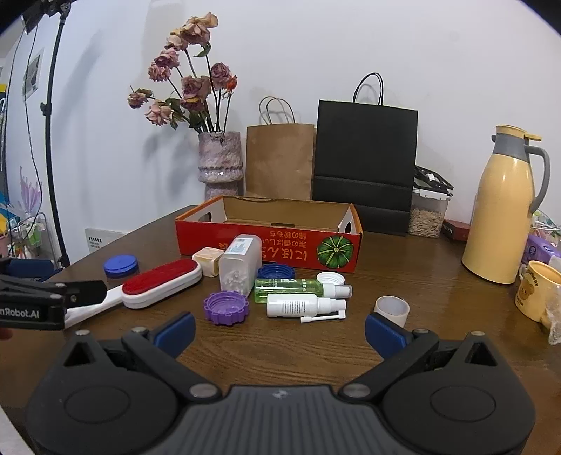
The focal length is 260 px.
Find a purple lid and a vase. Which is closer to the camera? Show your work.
Purple lid: at (228, 307), depth ≈ 30.3 cm
Vase: at (221, 168), depth ≈ 68.1 cm
Compare the depths: 30.3 < 68.1
Closer: purple lid
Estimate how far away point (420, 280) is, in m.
0.407
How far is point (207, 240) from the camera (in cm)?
44.8
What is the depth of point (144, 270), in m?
0.415
